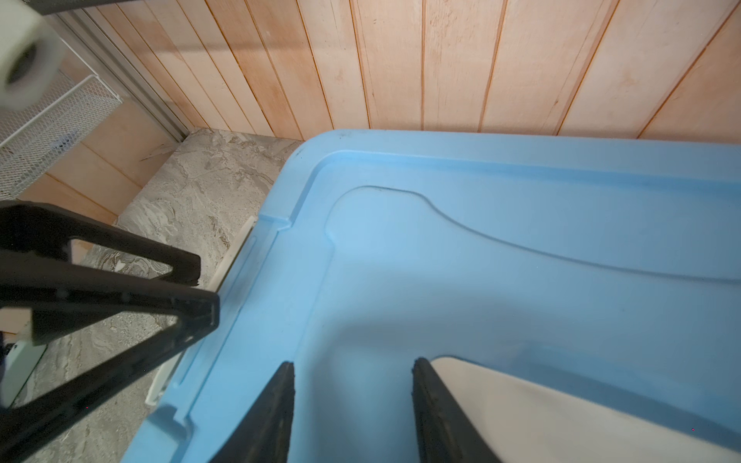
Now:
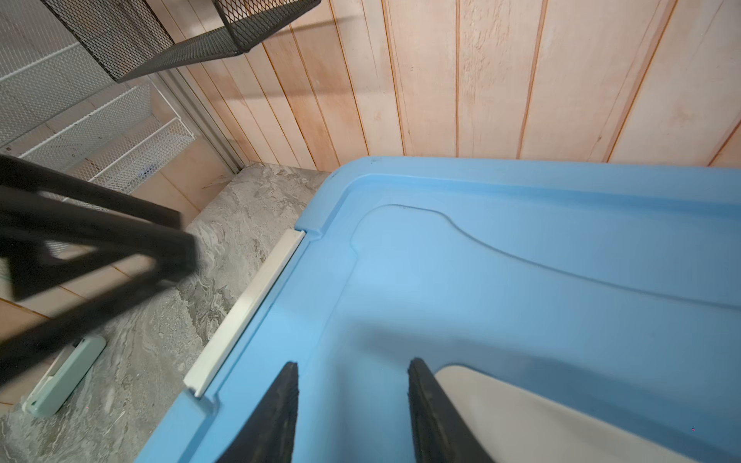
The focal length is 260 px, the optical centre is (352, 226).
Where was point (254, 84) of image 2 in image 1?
[190, 34]
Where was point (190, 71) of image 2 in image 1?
[102, 13]
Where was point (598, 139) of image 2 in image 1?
[554, 102]
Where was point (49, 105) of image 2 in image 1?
out of view
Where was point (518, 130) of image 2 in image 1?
[483, 93]
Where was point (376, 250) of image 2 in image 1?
[354, 233]
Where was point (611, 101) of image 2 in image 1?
[570, 64]
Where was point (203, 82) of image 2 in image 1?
[122, 29]
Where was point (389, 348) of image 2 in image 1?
[375, 337]
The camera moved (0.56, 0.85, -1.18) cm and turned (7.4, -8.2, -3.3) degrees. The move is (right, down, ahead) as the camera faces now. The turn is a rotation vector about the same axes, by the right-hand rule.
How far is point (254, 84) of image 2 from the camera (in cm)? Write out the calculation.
In image 1: (190, 34)
Lens distortion: small, but non-square pixels can throw off triangulation
Depth ≈ 45.6 cm
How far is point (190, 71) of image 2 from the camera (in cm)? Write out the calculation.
In image 1: (102, 13)
Lens distortion: small, but non-square pixels can throw off triangulation
Depth ≈ 52.1 cm
